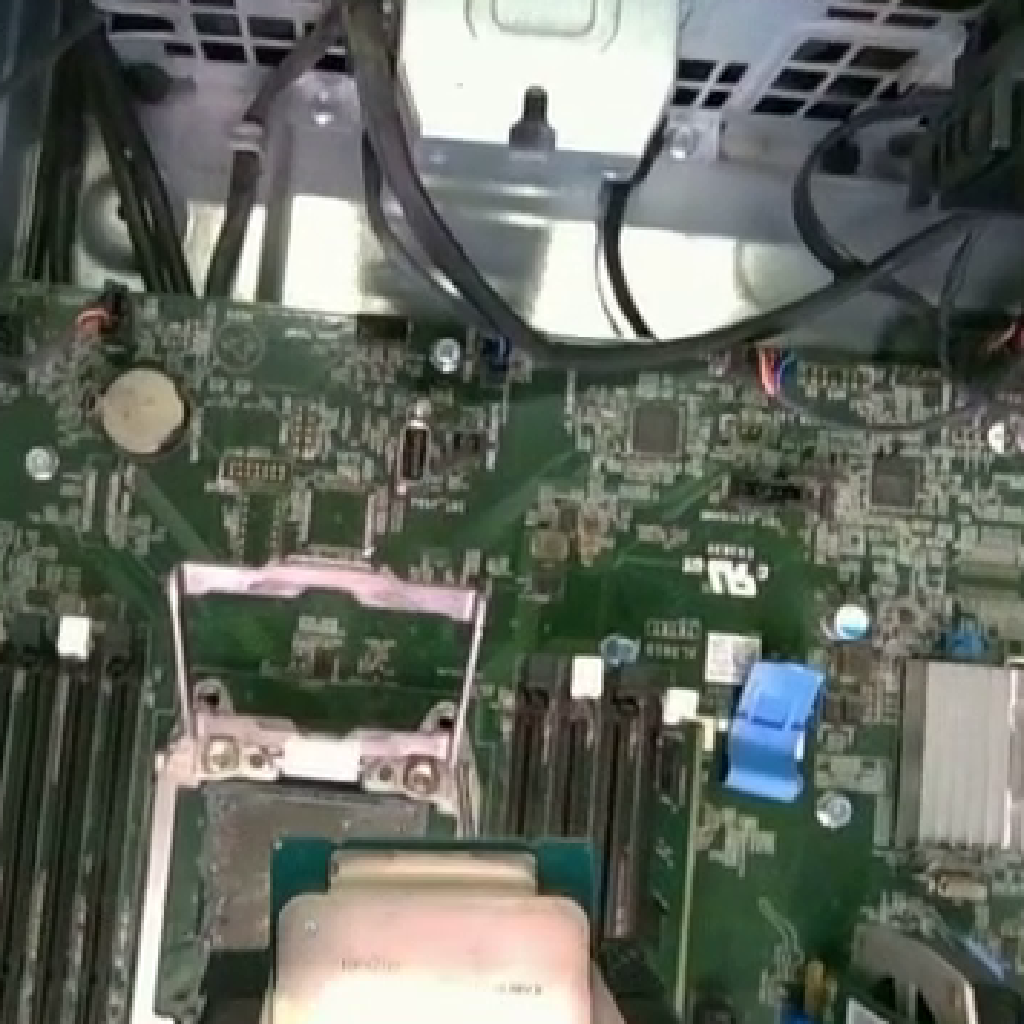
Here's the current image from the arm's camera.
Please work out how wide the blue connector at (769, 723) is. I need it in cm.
Close to 1.8 cm.
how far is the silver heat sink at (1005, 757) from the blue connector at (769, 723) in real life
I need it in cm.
Close to 5.2 cm.
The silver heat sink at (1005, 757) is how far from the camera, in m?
It's roughly 0.257 m from the lens.
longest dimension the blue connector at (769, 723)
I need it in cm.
It's 3.2 cm long.
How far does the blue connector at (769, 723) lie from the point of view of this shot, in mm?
About 264 mm from the camera.
